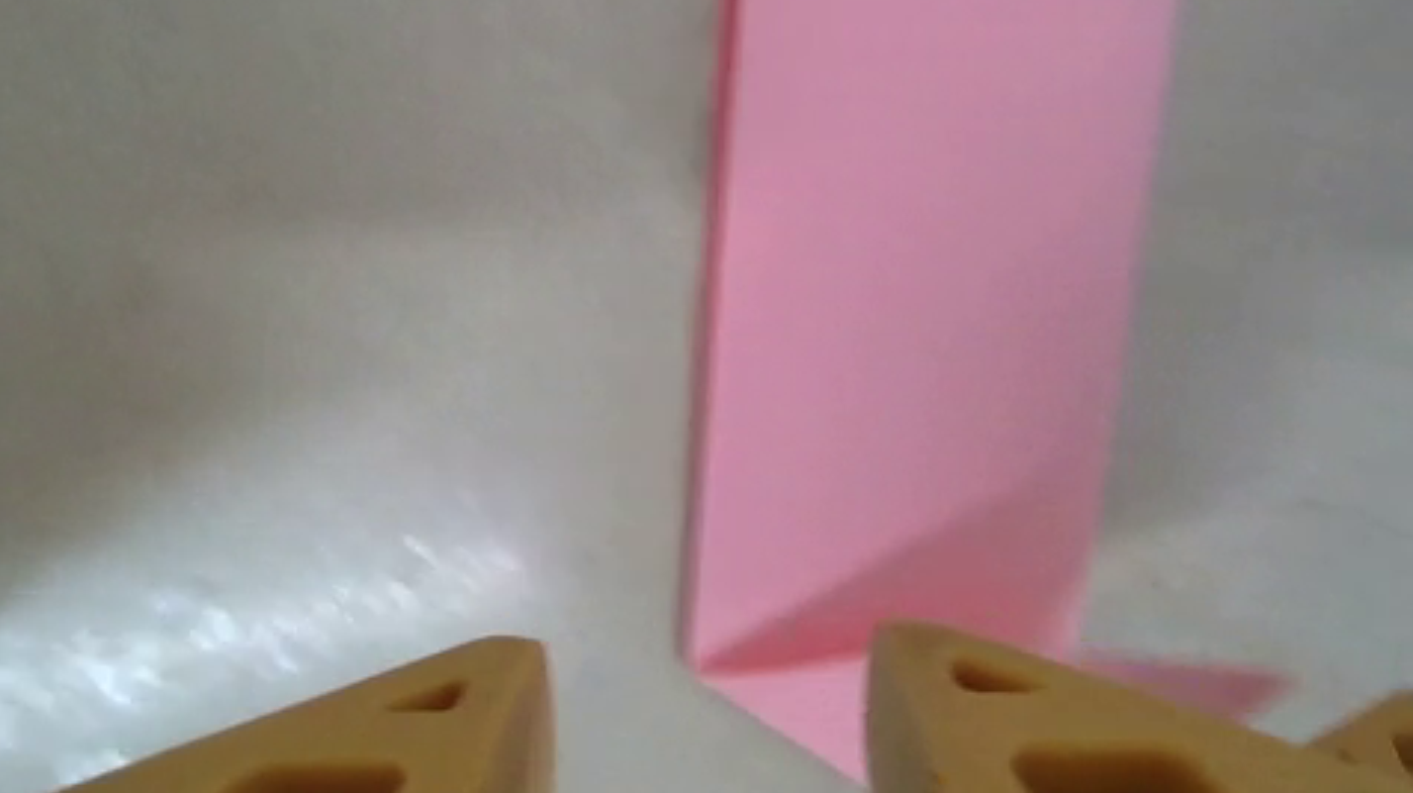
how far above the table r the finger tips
The tips are 4.2 cm up.

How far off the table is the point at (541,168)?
Its height is 0.0 cm.

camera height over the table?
It's 10.2 cm up.

